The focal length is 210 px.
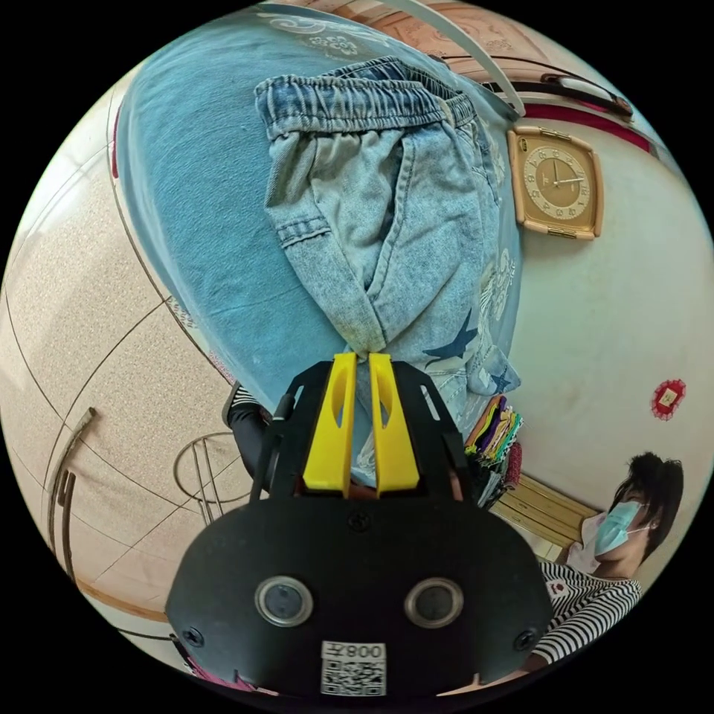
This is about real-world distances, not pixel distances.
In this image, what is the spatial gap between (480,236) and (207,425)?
1058 millimetres

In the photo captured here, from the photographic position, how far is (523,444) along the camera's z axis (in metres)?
1.465

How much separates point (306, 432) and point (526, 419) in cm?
186.9

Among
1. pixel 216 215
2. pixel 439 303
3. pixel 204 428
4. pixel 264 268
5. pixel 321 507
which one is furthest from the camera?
pixel 204 428

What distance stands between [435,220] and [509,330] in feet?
3.251

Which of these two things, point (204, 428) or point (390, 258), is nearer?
point (390, 258)

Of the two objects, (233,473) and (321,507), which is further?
(233,473)

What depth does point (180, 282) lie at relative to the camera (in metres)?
0.123

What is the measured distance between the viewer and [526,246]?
0.706m

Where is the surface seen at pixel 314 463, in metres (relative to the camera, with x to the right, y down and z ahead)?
(-0.016, 0.035, 0.067)

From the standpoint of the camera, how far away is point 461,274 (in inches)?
9.60

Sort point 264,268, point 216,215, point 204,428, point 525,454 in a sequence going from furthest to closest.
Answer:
point 525,454 → point 204,428 → point 264,268 → point 216,215

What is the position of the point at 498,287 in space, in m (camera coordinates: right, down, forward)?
(0.464, -0.253, 0.578)

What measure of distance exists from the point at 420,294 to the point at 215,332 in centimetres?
20.1

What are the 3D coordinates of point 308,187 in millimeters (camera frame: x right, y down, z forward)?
(-39, -134, 122)

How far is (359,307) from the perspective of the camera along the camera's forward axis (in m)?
0.164

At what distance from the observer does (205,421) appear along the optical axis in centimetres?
72.5

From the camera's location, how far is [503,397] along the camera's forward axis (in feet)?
3.854

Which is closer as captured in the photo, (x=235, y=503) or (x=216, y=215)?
(x=216, y=215)

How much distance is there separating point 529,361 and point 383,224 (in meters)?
1.367

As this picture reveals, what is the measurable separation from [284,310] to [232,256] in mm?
66

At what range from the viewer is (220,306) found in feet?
0.490

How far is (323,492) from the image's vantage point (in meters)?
0.061
